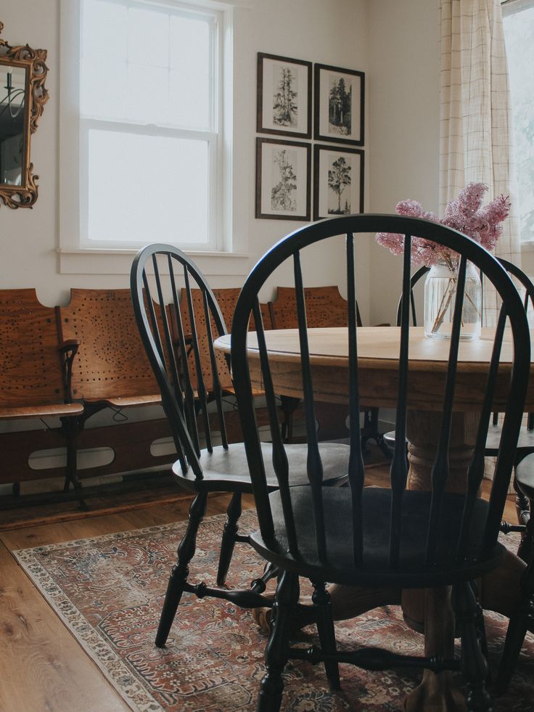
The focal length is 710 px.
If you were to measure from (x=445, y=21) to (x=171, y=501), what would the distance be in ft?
9.04

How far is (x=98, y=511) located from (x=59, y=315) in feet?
3.05

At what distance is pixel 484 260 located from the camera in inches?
40.3

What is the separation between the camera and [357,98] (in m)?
4.46

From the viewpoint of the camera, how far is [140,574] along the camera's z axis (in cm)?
229

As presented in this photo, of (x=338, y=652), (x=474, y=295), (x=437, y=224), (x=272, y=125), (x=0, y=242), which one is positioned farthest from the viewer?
(x=272, y=125)

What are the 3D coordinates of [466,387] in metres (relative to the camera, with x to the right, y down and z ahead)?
(0.34, 0.05, 1.20)

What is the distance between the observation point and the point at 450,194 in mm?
3586

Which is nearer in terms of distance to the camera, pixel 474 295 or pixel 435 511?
pixel 435 511

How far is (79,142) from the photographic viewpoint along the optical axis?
354 centimetres

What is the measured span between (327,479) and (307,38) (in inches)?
134

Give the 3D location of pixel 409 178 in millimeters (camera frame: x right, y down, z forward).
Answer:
(851, -1057, 4215)

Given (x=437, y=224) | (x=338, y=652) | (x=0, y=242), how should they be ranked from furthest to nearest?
(x=0, y=242), (x=338, y=652), (x=437, y=224)

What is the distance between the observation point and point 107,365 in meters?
3.33

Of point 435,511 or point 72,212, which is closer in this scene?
point 435,511

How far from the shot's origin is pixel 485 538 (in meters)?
1.13

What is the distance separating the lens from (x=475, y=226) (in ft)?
5.57

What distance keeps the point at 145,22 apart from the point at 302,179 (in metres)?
1.22

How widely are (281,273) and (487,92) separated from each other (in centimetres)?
145

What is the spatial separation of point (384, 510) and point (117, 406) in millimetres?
1950

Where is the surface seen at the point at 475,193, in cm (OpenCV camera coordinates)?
(49, -39, 167)

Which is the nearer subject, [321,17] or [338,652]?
[338,652]

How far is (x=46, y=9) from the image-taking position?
11.1ft
